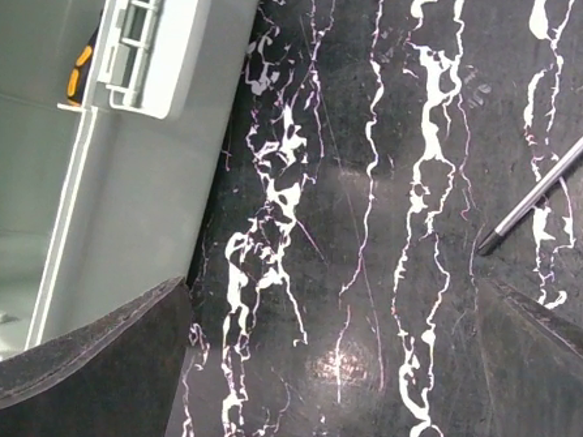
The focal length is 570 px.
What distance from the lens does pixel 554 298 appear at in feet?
0.804

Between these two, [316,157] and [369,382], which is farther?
[316,157]

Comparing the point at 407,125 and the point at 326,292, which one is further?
the point at 326,292

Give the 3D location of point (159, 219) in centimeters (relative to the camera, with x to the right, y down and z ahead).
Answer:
(-8.1, 0.1, 35.9)

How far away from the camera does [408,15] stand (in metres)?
0.309

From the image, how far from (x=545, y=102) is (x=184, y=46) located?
172 mm

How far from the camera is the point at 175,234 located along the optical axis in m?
0.374

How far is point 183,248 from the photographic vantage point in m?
0.384

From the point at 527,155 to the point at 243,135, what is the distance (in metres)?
0.192

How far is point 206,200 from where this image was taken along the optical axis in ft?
1.270

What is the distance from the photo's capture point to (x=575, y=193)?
0.243 meters

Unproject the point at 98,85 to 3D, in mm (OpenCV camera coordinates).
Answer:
(-100, -69, 303)

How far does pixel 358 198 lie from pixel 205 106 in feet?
0.384

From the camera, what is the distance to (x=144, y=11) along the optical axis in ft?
0.988

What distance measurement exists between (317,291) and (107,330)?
0.232m

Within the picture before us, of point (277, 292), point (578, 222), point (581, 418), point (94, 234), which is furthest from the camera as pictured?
point (277, 292)

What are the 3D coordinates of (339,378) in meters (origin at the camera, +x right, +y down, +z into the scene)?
(0.027, 0.090, 0.316)

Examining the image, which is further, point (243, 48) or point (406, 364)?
point (243, 48)

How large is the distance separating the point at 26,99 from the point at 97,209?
8.45 inches

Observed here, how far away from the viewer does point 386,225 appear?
0.306 m

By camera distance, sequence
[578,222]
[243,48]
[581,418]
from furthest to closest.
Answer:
[243,48] → [578,222] → [581,418]

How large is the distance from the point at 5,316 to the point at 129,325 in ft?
1.126

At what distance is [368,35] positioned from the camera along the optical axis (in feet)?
1.070
